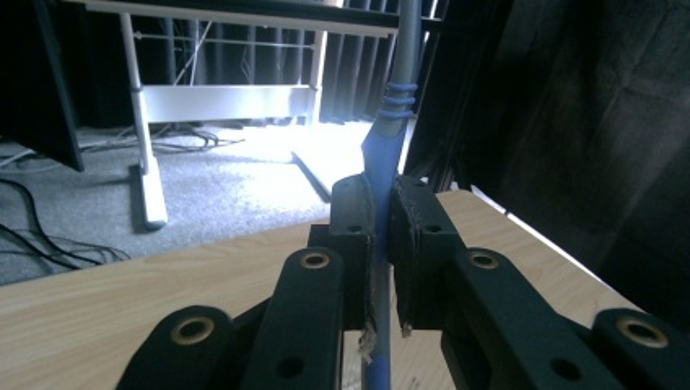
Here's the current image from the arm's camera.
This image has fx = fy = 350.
Q: Need depth of the point at x=383, y=155 from the camera. Measure in meters.
A: The camera is 0.094 m from the point at x=383, y=155.
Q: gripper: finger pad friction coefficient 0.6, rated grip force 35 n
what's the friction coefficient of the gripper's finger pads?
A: it's 0.6
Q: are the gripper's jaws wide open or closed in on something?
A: they're closed in around a slim blue and grey object.
Q: How much further from the camera does the point at x=474, y=60 appear to be than the point at x=391, y=199? Measure in meters.
A: The gap is 1.204 m.
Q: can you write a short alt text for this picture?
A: a black robot gripper holds a blue and grey cable-like object above a wooden-looking tabletop, with a white-legged desk in the background.
Q: Let me know the depth of the point at x=331, y=168. Measure in meters.
A: 1.856 m from the camera.
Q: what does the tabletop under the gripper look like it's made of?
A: it looks like light wood or a wood-effect laminate.
Q: Measure the point at x=383, y=155 to the point at x=370, y=54, straight line. Measure in meters.
A: Best guess: 2.465 m.
